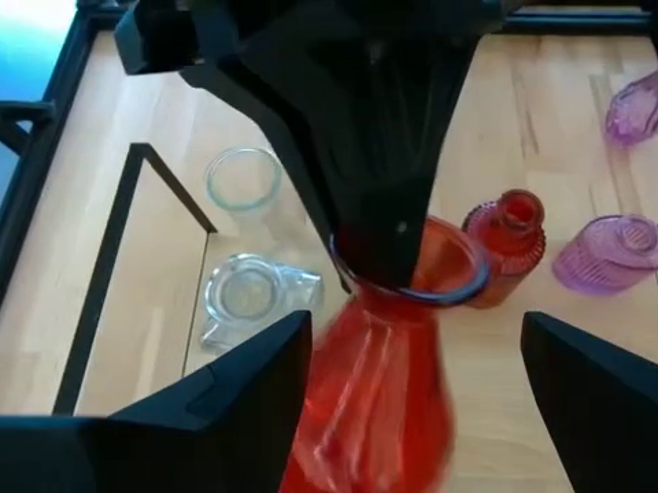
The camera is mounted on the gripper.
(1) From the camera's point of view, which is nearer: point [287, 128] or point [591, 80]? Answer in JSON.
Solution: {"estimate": "point [287, 128]"}
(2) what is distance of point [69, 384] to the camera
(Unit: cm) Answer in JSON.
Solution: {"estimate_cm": 23.6}
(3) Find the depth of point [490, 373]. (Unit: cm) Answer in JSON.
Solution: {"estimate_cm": 34.5}
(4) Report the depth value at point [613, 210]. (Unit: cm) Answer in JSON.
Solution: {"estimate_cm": 43.6}
